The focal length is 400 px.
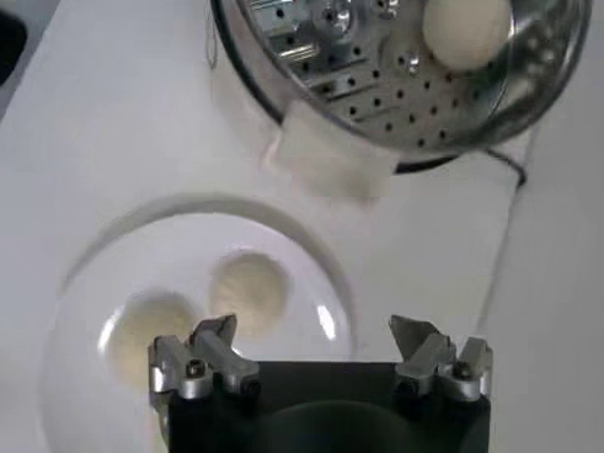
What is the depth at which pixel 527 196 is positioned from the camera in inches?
21.25

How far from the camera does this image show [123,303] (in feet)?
1.28

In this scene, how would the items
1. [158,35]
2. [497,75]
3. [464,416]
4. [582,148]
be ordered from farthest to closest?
[582,148], [158,35], [497,75], [464,416]

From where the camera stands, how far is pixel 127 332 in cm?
39.3

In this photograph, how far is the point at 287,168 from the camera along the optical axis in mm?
452

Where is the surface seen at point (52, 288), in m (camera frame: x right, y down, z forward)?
(-0.241, 0.060, 0.382)

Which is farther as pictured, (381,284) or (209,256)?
(381,284)

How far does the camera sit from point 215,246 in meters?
0.41

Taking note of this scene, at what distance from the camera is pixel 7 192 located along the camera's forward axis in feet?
1.24

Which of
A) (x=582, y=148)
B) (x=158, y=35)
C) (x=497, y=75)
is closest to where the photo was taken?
(x=497, y=75)

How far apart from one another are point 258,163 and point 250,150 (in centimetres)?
1.6

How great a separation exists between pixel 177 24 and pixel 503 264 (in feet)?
1.59

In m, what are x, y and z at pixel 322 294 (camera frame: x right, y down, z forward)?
(0.023, 0.075, 0.445)

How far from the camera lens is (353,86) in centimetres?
33.6

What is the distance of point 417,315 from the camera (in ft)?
1.59

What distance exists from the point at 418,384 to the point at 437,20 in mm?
302

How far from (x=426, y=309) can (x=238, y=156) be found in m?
0.29

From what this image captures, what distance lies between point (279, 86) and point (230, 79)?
0.19 metres

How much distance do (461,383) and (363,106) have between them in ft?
0.81

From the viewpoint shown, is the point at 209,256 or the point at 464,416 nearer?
the point at 464,416

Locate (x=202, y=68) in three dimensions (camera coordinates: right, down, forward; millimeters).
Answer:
(-109, -172, 436)

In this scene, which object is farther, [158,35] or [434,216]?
[434,216]

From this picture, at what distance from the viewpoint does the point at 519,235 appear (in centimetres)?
53.1
